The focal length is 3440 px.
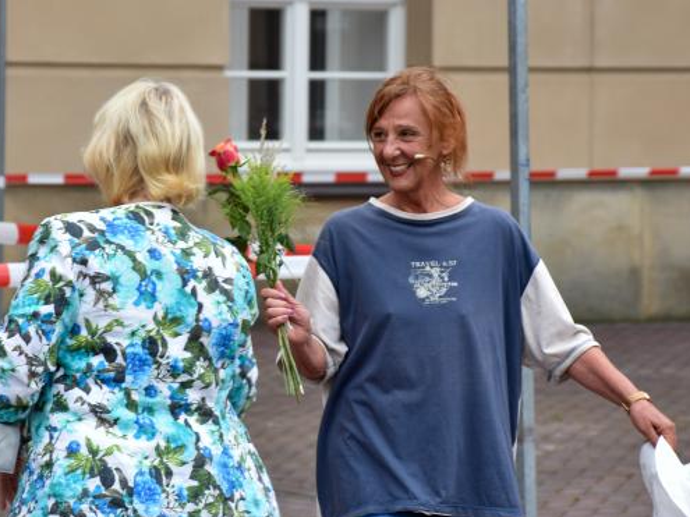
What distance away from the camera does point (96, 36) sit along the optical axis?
21.2 m

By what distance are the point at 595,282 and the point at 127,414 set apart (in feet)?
55.7

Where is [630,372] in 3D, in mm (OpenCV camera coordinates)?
(1610, 644, 19403)

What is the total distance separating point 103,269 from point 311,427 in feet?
33.8

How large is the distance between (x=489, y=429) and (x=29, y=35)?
14.3 metres

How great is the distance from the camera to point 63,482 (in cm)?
612

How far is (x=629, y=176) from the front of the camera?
75.3 ft

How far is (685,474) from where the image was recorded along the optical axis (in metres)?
6.84

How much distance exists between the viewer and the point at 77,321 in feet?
20.6

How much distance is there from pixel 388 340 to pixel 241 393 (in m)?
0.36

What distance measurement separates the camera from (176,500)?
620 cm

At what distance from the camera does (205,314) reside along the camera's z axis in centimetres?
638

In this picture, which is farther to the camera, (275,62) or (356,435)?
(275,62)

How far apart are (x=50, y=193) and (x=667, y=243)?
449 centimetres

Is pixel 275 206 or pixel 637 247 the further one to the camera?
pixel 637 247

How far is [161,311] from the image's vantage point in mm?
6308

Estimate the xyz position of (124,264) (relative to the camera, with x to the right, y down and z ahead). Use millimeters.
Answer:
(-404, 10, 6296)

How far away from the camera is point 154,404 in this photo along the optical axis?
246 inches

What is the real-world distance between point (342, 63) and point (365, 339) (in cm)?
1666

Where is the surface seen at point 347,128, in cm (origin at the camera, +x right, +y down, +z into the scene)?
(2, -88, 2337)
